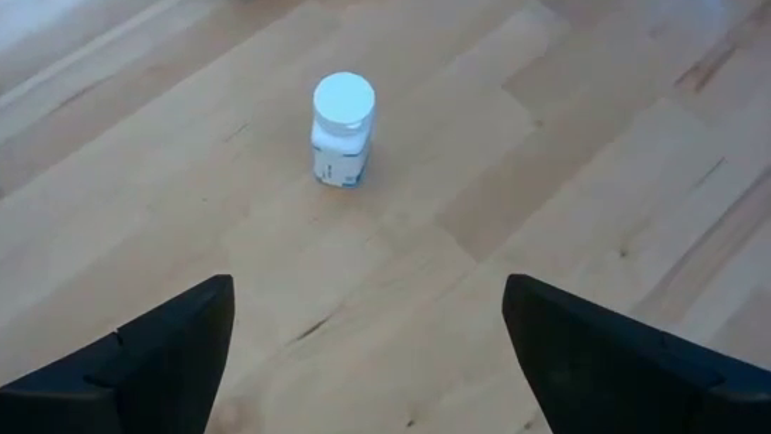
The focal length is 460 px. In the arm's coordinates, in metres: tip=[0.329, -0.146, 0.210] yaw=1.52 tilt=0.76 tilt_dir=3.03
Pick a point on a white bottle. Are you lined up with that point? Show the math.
White bottle: at (343, 94)
Spot straight below the gripper: (323, 377)
Error right in the image ~ 0.009 m
Error up in the image ~ 0.166 m
Image right, in the arm's axes = (cos(yaw), sin(yaw)) = (cos(1.52), sin(1.52)) = (0.051, 0.999)
Image up, in the arm's axes = (-sin(yaw), cos(yaw)) = (-0.999, 0.051)
Move = error right * image right + error up * image up = 0.009 * (0.051, 0.999) + 0.166 * (-0.999, 0.051) = (-0.165, 0.017) m
Goal = tip + move = (0.329, -0.146) + (-0.165, 0.017) = (0.164, -0.129) m
Length of the move = sqrt((-0.165)**2 + 0.017**2) = 0.166 m
Lined up (within 0.02 m)? 0.166 >= 0.02, so no
